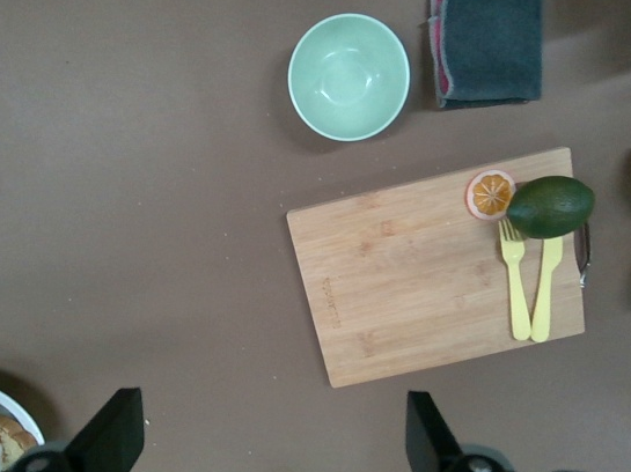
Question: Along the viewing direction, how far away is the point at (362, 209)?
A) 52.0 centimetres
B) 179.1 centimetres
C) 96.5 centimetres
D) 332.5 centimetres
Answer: A) 52.0 centimetres

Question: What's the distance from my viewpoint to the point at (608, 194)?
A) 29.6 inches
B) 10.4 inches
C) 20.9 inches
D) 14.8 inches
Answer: C) 20.9 inches

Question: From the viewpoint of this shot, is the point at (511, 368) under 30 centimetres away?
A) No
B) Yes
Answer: A) No

